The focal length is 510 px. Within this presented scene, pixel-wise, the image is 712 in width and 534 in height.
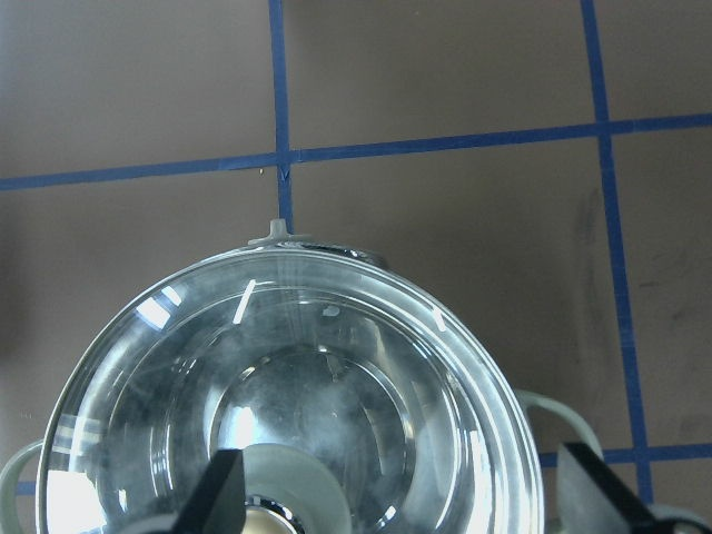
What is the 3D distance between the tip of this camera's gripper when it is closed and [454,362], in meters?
0.100

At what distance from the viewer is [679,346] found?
36.5 cm

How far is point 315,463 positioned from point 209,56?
0.328m

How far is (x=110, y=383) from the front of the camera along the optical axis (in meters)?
0.265

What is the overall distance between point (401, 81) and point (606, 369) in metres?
0.262

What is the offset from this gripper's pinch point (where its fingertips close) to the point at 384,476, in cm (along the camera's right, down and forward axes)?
(0.3, 7.7, 17.1)

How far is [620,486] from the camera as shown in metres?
0.118

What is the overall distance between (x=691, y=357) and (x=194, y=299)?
339mm

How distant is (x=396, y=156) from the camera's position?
0.391 m

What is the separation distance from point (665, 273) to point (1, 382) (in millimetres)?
506

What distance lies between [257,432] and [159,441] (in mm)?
63

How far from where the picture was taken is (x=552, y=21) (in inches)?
15.45

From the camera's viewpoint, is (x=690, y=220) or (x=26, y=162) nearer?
(x=690, y=220)

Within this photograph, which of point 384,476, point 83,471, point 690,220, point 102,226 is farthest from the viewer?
point 102,226

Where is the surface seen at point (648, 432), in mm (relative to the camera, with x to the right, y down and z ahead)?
(201, 119, 361)

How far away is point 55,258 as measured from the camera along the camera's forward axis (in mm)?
401

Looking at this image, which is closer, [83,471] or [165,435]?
[83,471]

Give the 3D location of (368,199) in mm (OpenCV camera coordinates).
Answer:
(5, -48, 389)

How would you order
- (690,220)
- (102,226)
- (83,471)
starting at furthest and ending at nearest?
(102,226), (690,220), (83,471)

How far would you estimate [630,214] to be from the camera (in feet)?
1.232

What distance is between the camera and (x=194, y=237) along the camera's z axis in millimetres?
395

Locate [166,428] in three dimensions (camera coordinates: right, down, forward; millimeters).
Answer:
(-114, 96, 297)

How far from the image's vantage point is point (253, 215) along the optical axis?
394mm

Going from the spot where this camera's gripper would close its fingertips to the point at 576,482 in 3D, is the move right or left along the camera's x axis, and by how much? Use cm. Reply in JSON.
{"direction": "right", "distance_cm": 4.4}

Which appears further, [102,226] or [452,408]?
[102,226]

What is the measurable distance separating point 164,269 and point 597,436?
0.341 metres

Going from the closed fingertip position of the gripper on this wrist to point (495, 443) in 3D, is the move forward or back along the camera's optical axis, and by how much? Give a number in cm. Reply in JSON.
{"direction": "forward", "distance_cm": 9.2}
